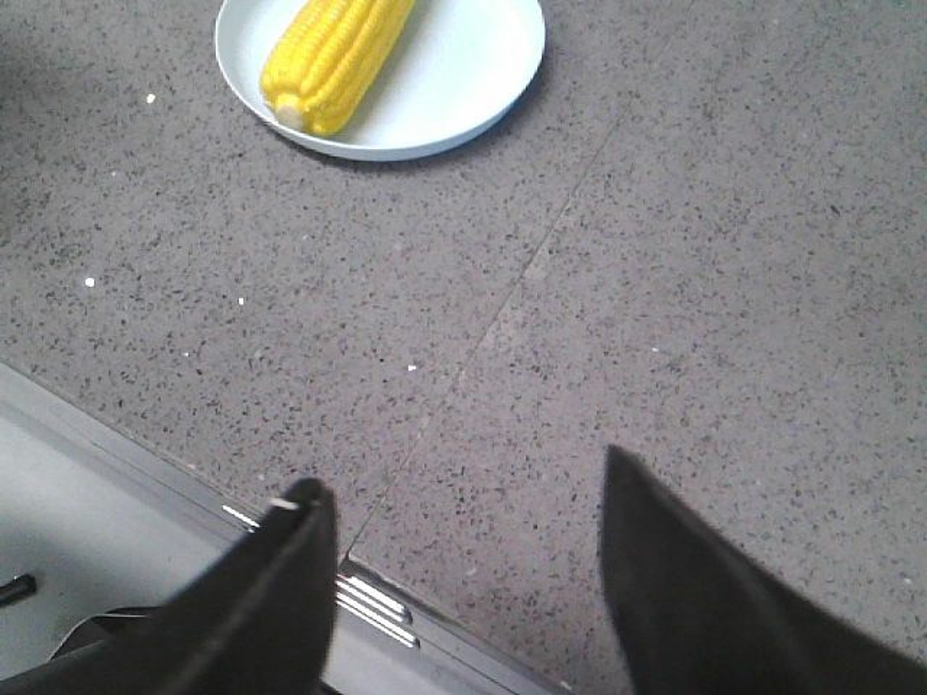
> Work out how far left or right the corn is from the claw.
7.0 cm to the left.
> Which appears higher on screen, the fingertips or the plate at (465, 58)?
The plate at (465, 58).
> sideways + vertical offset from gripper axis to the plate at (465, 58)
0.2 cm to the left and 7.3 cm up.
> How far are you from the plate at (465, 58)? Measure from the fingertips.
35.5 cm.
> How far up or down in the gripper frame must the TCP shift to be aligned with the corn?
6.9 cm up.
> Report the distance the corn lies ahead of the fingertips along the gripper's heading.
27.0 cm.
